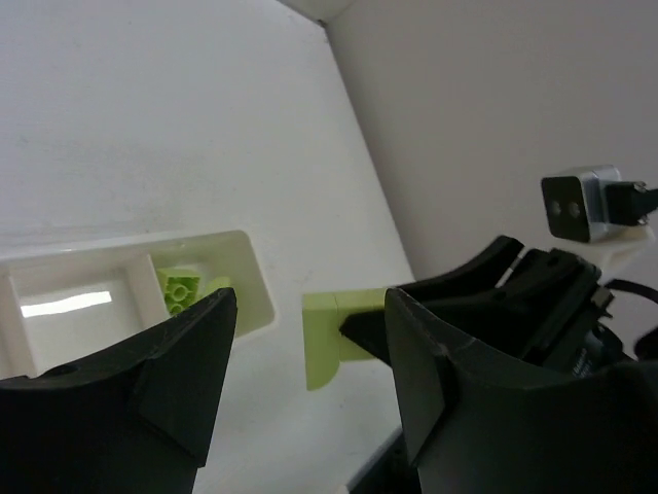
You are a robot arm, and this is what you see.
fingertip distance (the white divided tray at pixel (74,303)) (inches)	8.7
